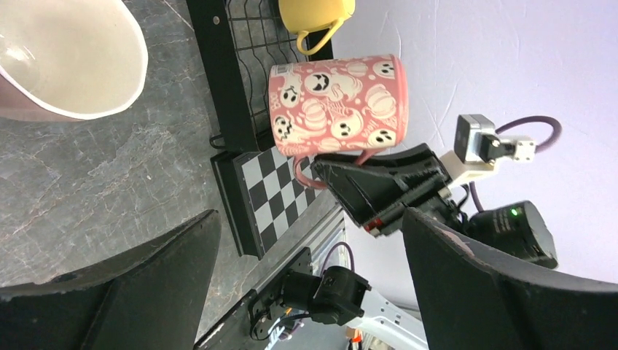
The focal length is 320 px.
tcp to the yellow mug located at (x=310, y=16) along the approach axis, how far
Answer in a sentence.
The forward distance from the fingertips along the gripper's axis to the yellow mug located at (x=310, y=16) is 42.1 centimeters.
